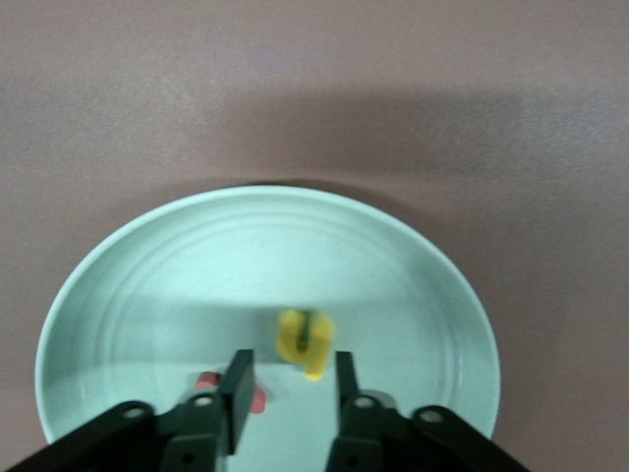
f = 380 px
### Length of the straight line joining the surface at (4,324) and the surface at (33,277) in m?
approx. 0.030 meters

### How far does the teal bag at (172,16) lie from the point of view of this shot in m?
I'd need a view that shows the teal bag, and this one doesn't.

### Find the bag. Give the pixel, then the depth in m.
The camera can't see the bag from here.

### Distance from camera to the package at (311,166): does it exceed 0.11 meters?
I don't see any package in this image.

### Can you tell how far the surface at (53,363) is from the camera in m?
approx. 0.160 meters

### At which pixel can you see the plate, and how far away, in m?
(147,285), 0.169 meters

